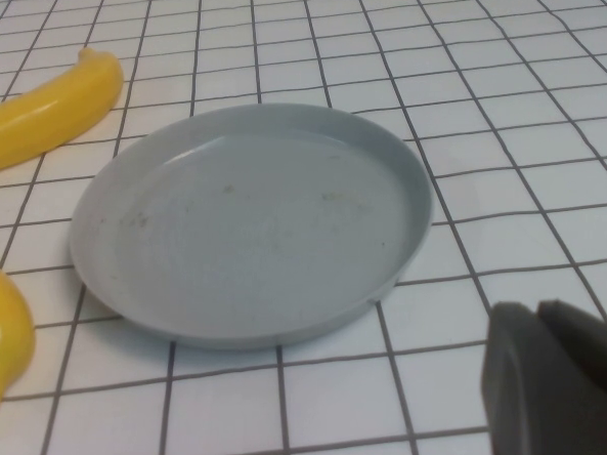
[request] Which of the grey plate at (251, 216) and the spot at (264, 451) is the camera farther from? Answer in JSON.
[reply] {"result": "grey plate at (251, 216)"}
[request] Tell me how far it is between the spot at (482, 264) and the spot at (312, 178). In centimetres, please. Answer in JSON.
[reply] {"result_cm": 10.8}
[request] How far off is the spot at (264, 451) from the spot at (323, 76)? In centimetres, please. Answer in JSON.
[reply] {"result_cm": 29.1}
